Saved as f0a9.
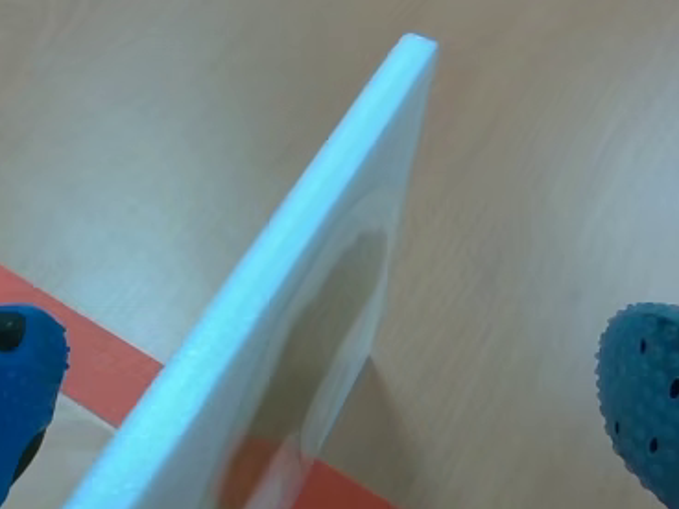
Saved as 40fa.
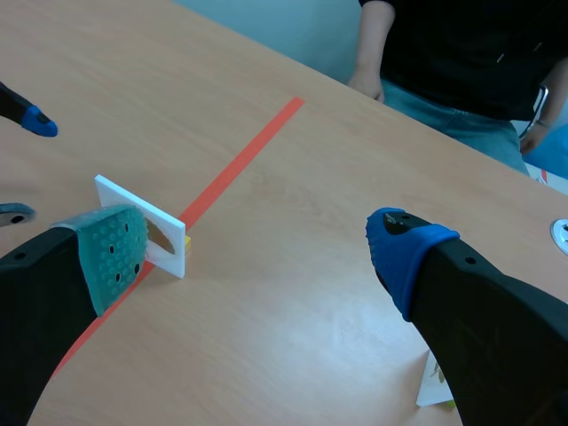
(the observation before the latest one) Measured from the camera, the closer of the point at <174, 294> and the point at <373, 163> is the point at <373, 163>.
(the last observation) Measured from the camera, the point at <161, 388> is 30.0 cm away.
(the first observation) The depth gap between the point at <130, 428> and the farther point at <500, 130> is 16.2 cm.
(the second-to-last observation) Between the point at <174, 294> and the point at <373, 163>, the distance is 10.4 cm.
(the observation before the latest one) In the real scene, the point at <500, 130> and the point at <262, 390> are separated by 16.1 cm, point to point.
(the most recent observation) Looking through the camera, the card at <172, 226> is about 29.0 cm away.
